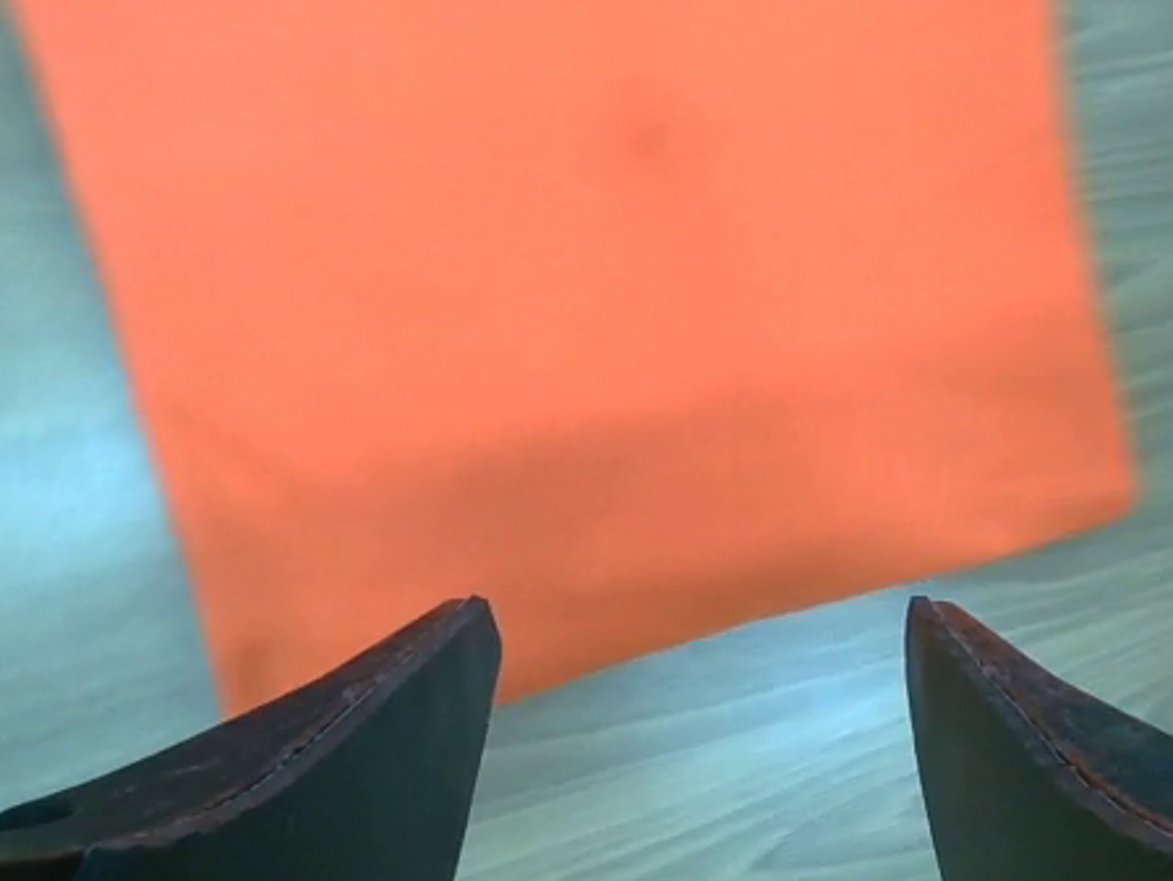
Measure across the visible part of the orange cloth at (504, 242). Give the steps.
Physical size ~ 25.0 cm
Edges: (112, 301), (1068, 159)
Size in the image = sqrt((1068 - 112)**2 + (301 - 159)**2) = 966 px
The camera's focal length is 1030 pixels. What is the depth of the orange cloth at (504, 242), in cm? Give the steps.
Distance = focal length * physical size / size in the image = 1030 * 25.0 / 966 = 26.7 cm
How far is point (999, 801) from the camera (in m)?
0.101
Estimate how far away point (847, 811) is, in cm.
27.8
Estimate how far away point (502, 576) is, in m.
0.249
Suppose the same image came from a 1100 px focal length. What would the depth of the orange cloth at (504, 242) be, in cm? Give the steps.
Distance = focal length * physical size / size in the image = 1100 * 25.0 / 966 = 28.5 cm
